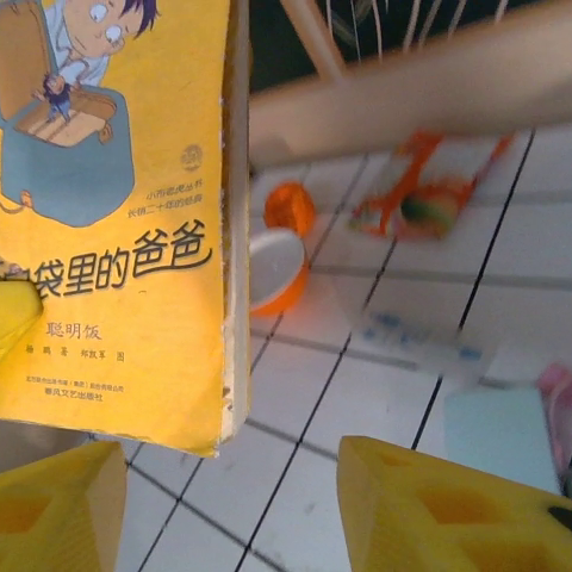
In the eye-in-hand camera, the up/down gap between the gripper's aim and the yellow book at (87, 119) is 0.051 m up.
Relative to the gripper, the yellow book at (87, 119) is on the left.
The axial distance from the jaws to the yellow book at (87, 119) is 0.120 m.
